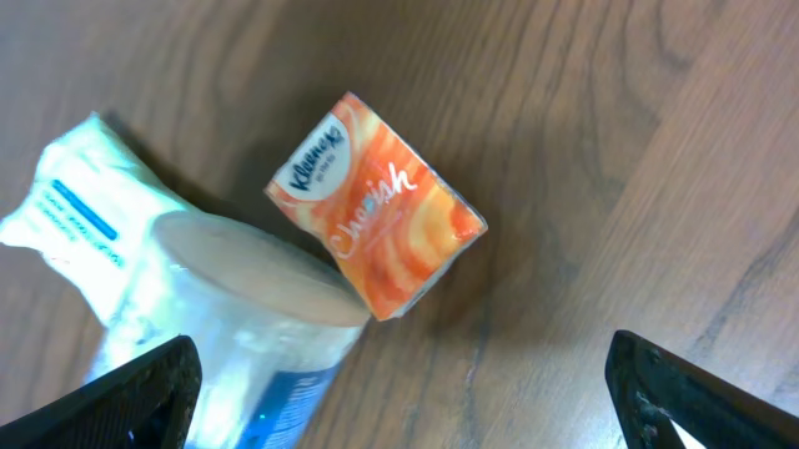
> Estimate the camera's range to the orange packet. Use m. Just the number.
0.149
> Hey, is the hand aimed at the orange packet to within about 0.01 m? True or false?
false
